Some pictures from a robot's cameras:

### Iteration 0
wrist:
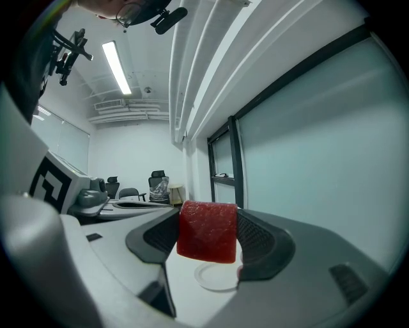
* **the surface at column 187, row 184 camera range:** 2.58 m
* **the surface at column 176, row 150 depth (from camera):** 2.97 m

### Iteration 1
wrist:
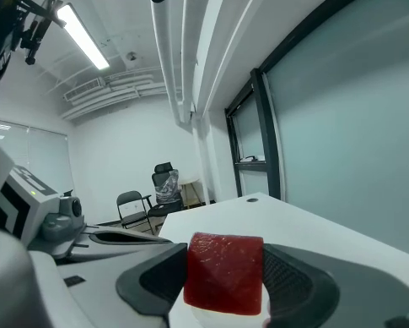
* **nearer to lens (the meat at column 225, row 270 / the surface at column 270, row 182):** the meat at column 225, row 270
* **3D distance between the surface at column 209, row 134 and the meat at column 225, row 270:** 2.15 m

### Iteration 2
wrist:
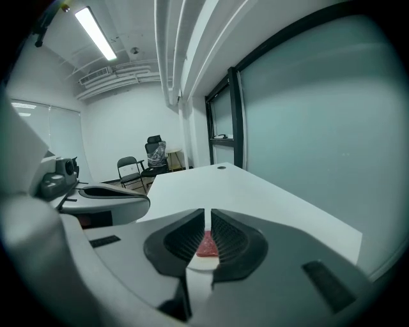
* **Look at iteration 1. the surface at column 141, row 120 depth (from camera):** 2.89 m
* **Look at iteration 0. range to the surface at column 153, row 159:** 2.73 m
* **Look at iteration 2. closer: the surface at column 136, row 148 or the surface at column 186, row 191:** the surface at column 186, row 191
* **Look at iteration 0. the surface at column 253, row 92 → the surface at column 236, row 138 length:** 0.58 m
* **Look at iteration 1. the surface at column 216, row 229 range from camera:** 0.44 m
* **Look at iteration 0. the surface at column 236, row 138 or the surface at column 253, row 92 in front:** the surface at column 253, row 92
